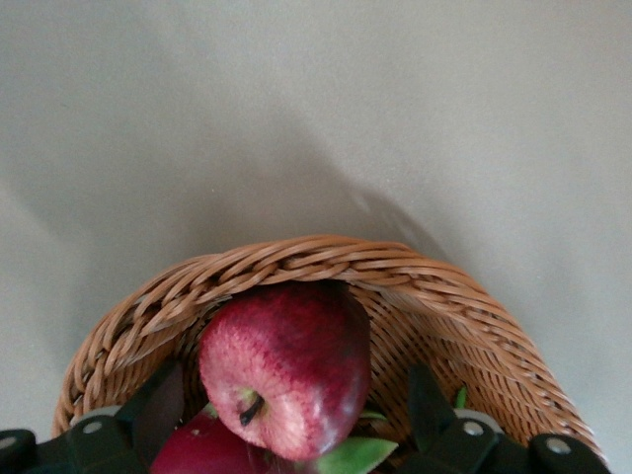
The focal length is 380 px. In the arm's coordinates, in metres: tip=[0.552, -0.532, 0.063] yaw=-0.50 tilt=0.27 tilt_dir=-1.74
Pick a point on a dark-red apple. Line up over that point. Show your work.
Dark-red apple: pixel (286, 381)
Going straight down, the gripper lands at: (295, 385)
Offset right in the image ≈ -0.003 m
Offset up in the image ≈ 0.018 m
Image right, in the arm's axes = (cos(yaw), sin(yaw)) = (cos(-0.50), sin(-0.50)) = (0.878, -0.479)
Image up, in the arm's axes = (-sin(yaw), cos(yaw)) = (0.479, 0.878)
Move = offset right · image right + offset up · image up = -0.003 · (0.878, -0.479) + 0.018 · (0.479, 0.878) = (0.006, 0.017) m
New position = tip + move = (0.552, -0.532) + (0.006, 0.017) = (0.558, -0.515) m
Distance to move = √(0.006² + 0.017²) = 0.018 m
Lined up before the move (within 0.02 m)? 0.018 < 0.02, so yes
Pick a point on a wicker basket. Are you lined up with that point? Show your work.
Wicker basket: pixel (326, 260)
Going straight down, the gripper lands at: (295, 385)
Offset right in the image ≈ 0.014 m
Offset up in the image ≈ 0.057 m
Image right, in the arm's axes = (cos(yaw), sin(yaw)) = (cos(-0.50), sin(-0.50)) = (0.878, -0.479)
Image up, in the arm's axes = (-sin(yaw), cos(yaw)) = (0.479, 0.878)
Move = offset right · image right + offset up · image up = 0.014 · (0.878, -0.479) + 0.057 · (0.479, 0.878) = (0.040, 0.043) m
New position = tip + move = (0.552, -0.532) + (0.040, 0.043) = (0.592, -0.489) m
Distance to move = √(0.040² + 0.043²) = 0.059 m
Lined up (within 0.02 m)? 0.059 ≥ 0.02, so no
